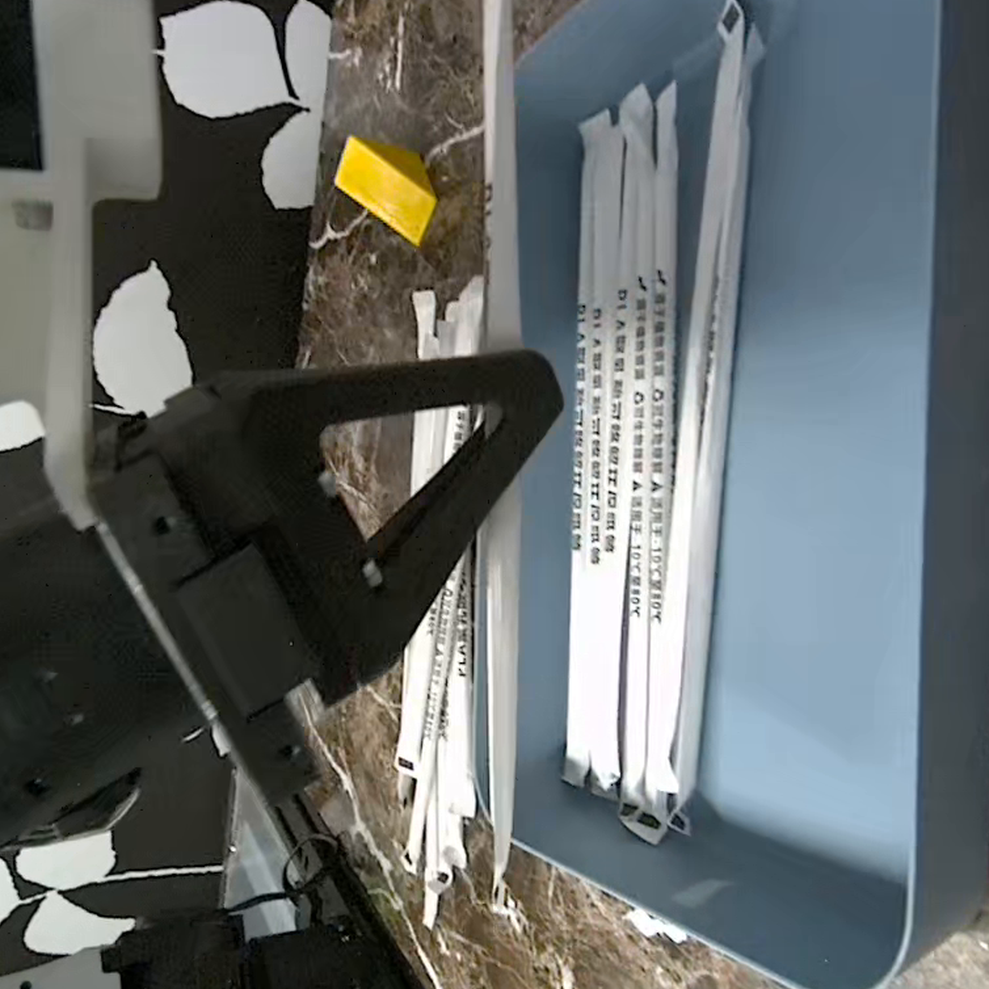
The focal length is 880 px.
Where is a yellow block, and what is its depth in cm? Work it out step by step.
Location: (381, 172)
Edge pixels: (345, 147), (432, 212)
Size in the image = sqrt((432 - 345)^2 + (212 - 147)^2) = 109 px
True size: about 5.8 cm
Distance = focal length * true size / size in the image = 880 * 5.8 / 109 = 46.8 cm
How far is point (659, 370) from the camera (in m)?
0.30
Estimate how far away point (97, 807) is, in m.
0.19
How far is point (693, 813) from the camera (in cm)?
29.5
